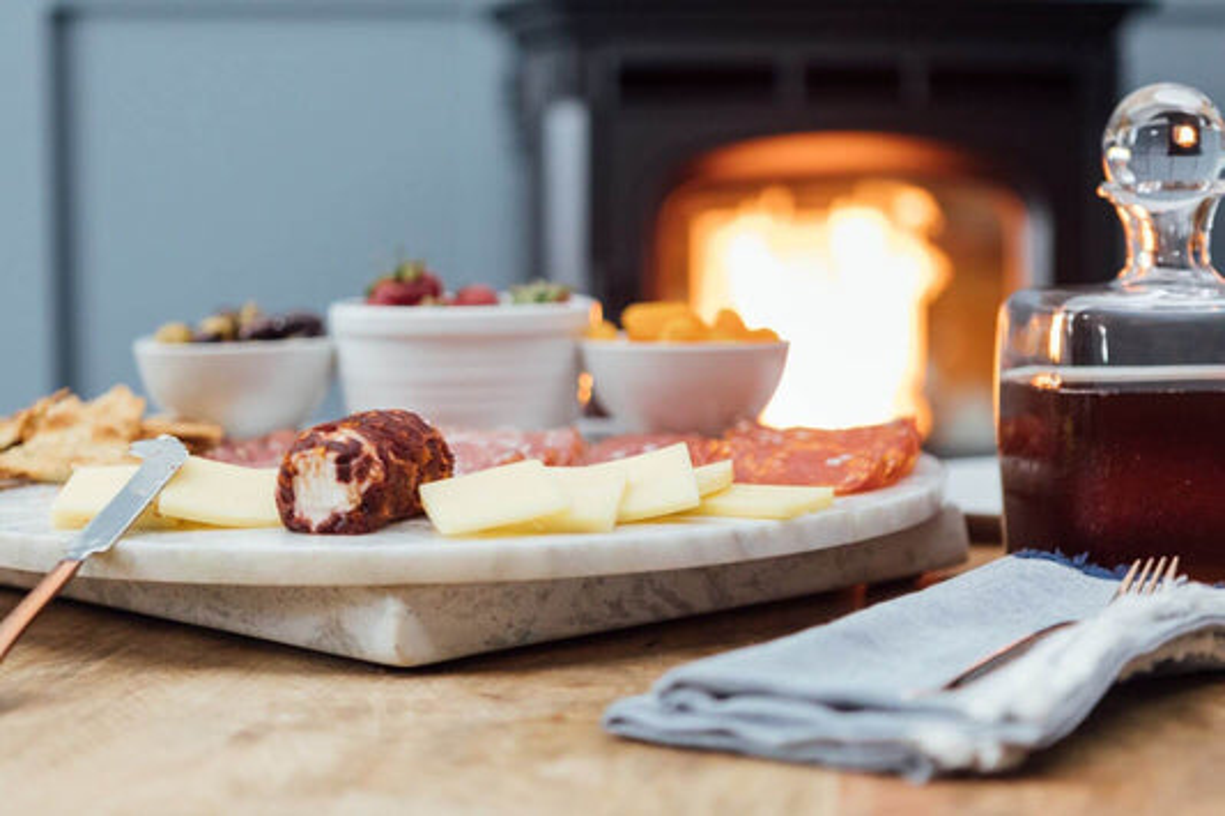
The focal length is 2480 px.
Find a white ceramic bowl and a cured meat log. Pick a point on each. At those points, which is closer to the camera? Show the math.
White ceramic bowl: at (463, 359), depth ≈ 117.9 cm
Cured meat log: at (359, 472), depth ≈ 86.8 cm
Depths: 86.8 < 117.9
Closer to the camera: cured meat log
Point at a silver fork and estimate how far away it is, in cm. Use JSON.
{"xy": [1127, 587], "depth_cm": 88.8}
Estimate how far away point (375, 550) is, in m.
0.841
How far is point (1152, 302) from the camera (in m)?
0.931
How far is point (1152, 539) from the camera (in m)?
0.922
